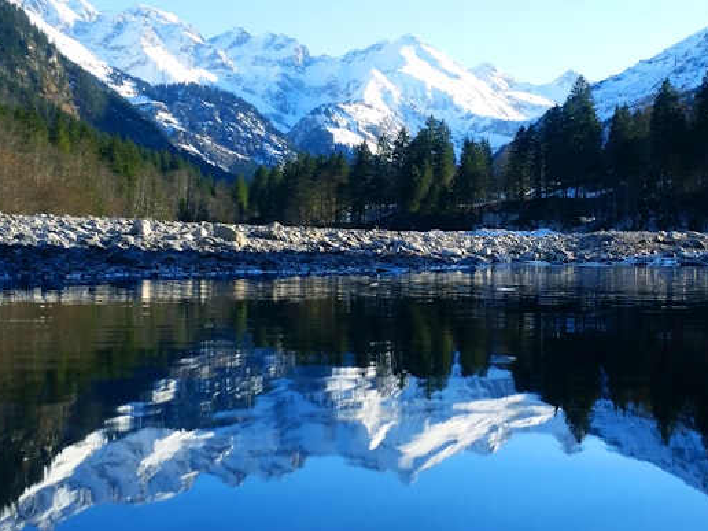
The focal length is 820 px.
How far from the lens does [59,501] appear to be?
542 cm

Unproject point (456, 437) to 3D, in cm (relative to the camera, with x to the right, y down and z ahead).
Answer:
(90, 151, 723)

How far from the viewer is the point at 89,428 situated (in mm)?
7127

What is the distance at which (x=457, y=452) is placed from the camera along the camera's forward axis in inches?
268

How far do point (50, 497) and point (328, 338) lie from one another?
27.2 feet

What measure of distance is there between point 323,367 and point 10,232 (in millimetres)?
27339

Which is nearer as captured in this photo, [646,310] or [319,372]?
[319,372]

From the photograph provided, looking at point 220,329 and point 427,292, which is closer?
point 220,329

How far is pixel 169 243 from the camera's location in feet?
119

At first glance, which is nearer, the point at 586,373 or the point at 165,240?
the point at 586,373

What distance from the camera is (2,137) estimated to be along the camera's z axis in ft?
232

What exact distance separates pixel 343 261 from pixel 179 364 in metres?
28.5

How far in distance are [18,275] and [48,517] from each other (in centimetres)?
2487

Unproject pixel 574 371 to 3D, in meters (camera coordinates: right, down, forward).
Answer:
(2.79, 1.34, 10.34)

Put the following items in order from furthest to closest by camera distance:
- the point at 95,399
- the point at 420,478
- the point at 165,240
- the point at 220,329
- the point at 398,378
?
the point at 165,240, the point at 220,329, the point at 398,378, the point at 95,399, the point at 420,478

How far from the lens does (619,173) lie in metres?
76.7

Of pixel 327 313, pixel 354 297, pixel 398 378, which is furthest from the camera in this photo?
pixel 354 297

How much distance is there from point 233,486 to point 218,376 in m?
4.13

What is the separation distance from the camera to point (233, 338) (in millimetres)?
13324

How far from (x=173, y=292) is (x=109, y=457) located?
16611mm

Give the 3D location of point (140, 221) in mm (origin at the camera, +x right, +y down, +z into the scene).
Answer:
(-11620, -2397, 45265)

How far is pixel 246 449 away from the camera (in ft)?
22.1

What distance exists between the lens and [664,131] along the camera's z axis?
233 feet
